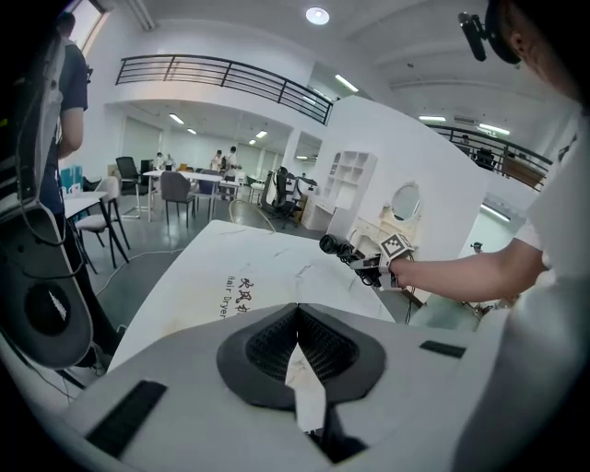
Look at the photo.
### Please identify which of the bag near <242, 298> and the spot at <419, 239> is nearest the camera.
the bag near <242, 298>

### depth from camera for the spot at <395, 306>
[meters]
1.530 meters

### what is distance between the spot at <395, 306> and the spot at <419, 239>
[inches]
42.5 inches

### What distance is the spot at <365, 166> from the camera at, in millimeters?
2322 millimeters

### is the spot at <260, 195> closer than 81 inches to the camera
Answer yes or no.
no

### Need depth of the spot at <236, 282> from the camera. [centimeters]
29.7 centimeters

